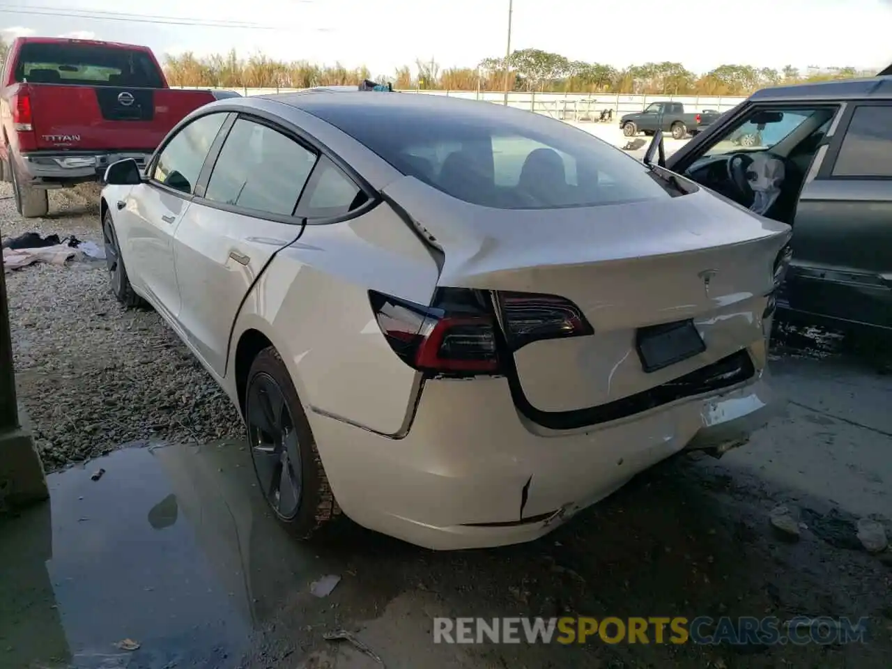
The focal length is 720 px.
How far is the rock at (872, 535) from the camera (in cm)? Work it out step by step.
Endpoints: (872, 519), (872, 553)
Real size ≈ 12.4 cm
Apparent size = 553 - 519 = 34 px
Distance from the camera = focal length * real size / apparent size = 720 * 12.4 / 34 = 262.6 cm
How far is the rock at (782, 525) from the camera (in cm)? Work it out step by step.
Endpoints: (774, 507), (796, 540)
Real size ≈ 15.0 cm
Apparent size = sqrt((796 - 774)^2 + (540 - 507)^2) = 40 px
Distance from the camera = focal length * real size / apparent size = 720 * 15.0 / 40 = 270.0 cm
